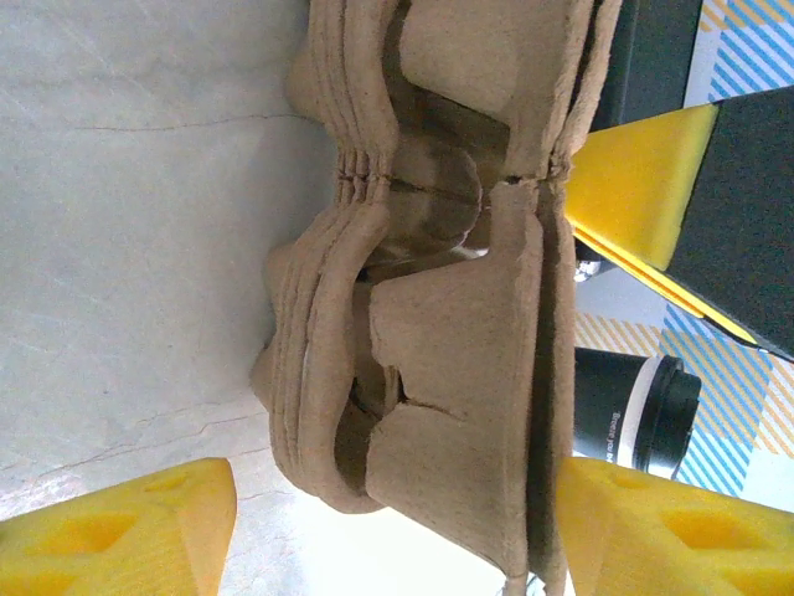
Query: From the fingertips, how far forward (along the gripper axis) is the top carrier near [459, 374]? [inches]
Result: 1.0 inches.
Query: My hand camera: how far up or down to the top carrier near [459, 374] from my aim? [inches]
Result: 0.3 inches up.
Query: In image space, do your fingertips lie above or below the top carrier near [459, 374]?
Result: Below.
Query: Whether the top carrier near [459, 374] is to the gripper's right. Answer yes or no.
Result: Yes.
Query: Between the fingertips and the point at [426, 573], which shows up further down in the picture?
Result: The point at [426, 573].
